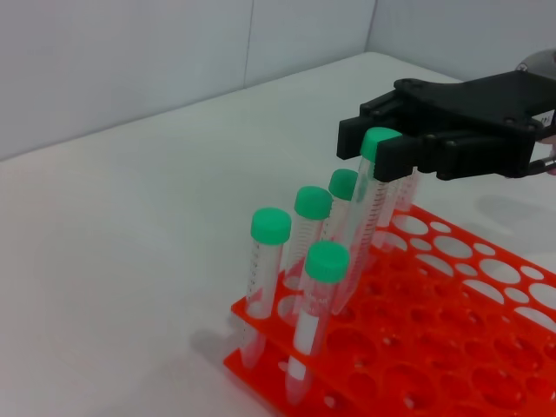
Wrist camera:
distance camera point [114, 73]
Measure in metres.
0.564 m

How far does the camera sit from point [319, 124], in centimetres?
69.2 cm

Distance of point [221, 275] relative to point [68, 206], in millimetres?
153 mm

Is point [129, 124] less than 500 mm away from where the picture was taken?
no

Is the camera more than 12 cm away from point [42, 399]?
yes

